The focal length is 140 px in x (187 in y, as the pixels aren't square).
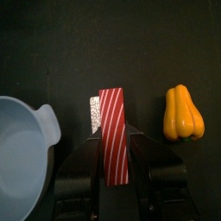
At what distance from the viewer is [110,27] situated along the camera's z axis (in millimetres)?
197

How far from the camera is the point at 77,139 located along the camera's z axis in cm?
18.3

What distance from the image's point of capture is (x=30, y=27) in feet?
0.65

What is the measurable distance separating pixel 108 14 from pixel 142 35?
0.183 ft

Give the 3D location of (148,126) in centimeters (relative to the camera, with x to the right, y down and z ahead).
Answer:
(5.1, 1.5, 18.2)

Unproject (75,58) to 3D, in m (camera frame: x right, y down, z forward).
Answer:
(-0.050, -0.057, 0.192)

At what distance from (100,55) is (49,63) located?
2.87 inches

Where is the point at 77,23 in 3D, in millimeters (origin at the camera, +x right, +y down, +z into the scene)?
(-49, -96, 197)

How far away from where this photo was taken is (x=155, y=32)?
0.20 metres

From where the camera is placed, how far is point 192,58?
0.19 meters

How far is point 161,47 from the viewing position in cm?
19.3

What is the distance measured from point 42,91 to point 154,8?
7.29 inches

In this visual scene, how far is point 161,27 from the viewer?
19.6 centimetres

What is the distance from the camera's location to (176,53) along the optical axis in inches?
7.56

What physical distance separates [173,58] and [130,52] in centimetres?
6.0

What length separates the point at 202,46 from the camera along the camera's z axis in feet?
0.63

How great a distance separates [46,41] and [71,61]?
1.75 inches
